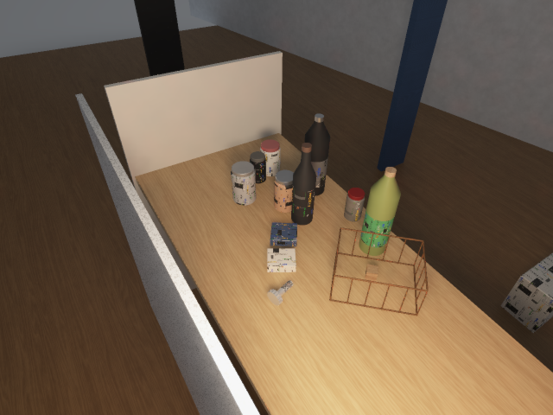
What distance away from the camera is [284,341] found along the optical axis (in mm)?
1026

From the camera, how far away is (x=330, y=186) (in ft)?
4.956

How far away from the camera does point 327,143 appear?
1.327m

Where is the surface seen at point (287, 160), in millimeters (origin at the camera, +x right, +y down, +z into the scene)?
(47, -198, 1637)

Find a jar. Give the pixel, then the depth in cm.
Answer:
(243,182), 134.7 cm

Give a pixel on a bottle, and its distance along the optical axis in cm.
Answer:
(380,213), 112.3 cm

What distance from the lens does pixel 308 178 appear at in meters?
1.221

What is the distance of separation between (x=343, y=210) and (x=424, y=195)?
1.553 m

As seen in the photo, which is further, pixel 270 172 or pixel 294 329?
pixel 270 172

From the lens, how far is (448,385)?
0.935 metres

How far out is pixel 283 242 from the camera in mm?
1265

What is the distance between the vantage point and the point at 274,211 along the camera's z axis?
1.401 m

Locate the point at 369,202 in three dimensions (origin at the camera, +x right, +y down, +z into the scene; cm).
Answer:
(27.5, -1.4, 114.2)

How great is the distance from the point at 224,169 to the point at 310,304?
0.708 metres

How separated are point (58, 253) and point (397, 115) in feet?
7.497

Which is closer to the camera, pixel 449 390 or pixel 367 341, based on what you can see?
pixel 449 390

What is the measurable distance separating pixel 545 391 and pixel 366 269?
52.8 centimetres

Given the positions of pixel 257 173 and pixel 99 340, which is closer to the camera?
pixel 257 173

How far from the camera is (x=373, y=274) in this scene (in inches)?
45.36

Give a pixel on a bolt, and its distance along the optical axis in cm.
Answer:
[278,294], 108.2 cm
